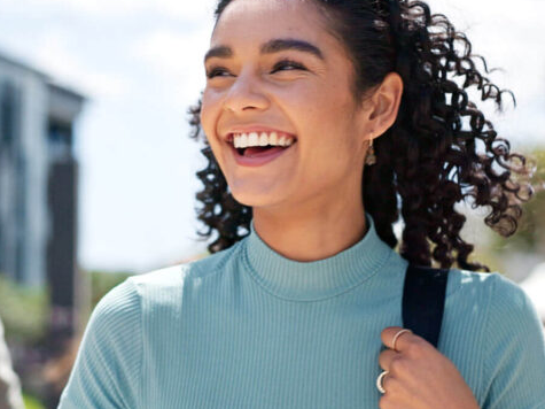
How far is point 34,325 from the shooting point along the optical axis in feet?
139

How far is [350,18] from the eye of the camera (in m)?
1.88

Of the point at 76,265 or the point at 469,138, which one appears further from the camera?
the point at 76,265

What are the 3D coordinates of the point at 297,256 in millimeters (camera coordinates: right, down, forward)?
(45, 93, 1901)

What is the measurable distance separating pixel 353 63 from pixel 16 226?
51.2 meters

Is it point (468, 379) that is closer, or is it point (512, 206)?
point (468, 379)

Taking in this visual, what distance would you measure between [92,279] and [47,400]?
1908cm

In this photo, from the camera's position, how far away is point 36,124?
52770mm

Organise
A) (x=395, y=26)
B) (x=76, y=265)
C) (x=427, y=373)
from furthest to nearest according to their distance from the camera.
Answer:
(x=76, y=265), (x=395, y=26), (x=427, y=373)

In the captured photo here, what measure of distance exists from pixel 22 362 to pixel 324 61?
30.2m

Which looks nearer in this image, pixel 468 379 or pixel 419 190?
pixel 468 379

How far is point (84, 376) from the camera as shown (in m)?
1.82

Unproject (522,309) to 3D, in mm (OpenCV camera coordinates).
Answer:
(418, 176, 1800)

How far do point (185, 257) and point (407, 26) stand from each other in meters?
1.79

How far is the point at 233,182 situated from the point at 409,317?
37cm

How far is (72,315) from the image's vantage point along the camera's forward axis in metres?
9.11

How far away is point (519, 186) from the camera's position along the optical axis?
84.9 inches

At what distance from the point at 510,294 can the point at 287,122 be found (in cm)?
47

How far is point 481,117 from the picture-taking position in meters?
2.10

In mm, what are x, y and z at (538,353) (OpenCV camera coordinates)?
(441, 246, 1780)

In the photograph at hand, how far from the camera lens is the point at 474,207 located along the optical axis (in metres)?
2.11

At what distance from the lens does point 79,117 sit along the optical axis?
54591 mm

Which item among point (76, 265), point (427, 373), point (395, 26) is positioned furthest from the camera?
point (76, 265)
